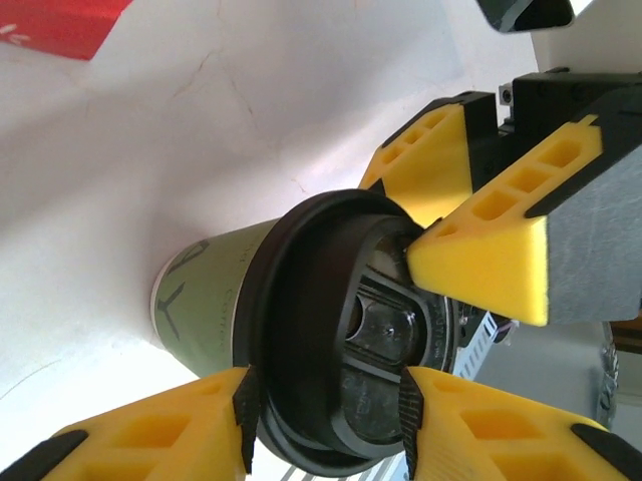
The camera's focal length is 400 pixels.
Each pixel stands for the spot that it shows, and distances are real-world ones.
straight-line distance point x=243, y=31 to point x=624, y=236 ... 207 mm
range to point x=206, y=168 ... 207 mm
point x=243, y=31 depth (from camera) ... 221 mm
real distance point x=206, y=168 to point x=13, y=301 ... 101 mm
